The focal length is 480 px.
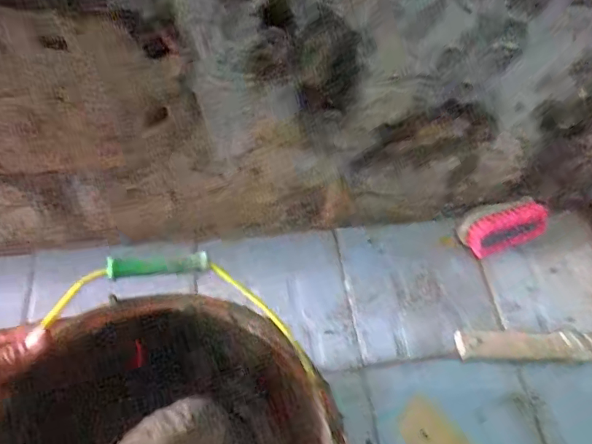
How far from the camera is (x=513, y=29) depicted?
1.512 ft

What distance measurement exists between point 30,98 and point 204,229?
259 mm

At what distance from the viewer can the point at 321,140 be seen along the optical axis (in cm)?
55.2

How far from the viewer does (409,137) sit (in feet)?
1.920

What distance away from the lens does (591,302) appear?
67.7cm

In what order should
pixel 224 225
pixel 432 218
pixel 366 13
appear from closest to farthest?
pixel 366 13, pixel 224 225, pixel 432 218

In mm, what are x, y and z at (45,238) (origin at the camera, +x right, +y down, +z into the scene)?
(-324, 21, 621)

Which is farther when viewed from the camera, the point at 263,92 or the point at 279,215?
the point at 279,215

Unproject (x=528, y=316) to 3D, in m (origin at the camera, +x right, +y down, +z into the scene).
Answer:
(0.314, 0.128, 0.649)

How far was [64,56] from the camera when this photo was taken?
42.4 centimetres

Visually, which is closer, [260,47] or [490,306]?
[260,47]

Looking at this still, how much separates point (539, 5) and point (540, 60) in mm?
81

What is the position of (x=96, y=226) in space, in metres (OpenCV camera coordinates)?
(-0.254, 0.006, 0.612)

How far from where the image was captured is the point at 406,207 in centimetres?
70.0

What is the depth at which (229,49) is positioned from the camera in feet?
1.438

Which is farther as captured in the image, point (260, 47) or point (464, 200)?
point (464, 200)

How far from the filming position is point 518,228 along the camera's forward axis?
65.3 centimetres

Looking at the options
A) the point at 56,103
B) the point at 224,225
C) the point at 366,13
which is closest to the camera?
the point at 366,13

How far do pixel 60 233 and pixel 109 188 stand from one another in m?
0.114

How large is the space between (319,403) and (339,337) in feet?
0.769

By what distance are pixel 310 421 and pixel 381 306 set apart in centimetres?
28.2

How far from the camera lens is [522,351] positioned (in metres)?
0.602

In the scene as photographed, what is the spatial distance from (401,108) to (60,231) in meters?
0.448
